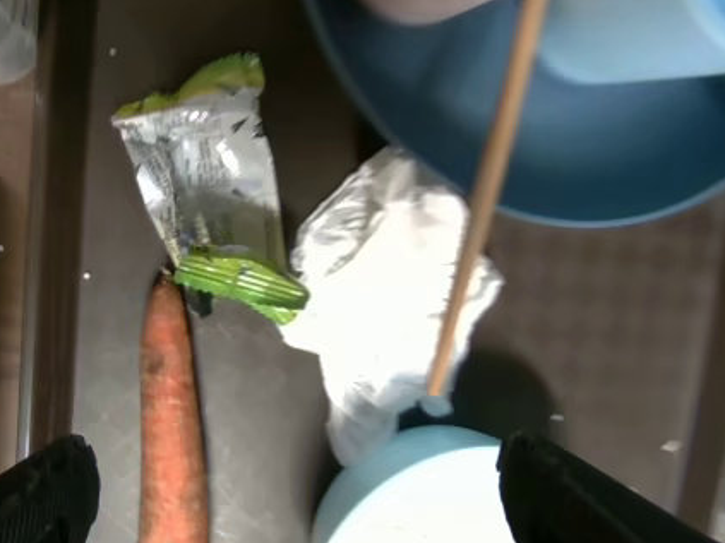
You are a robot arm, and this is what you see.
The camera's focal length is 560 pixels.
Which way the carrot moves to reach the light-blue cup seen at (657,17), left or right in the image: right.
the on-screen vertical direction for getting the light-blue cup to the carrot is down
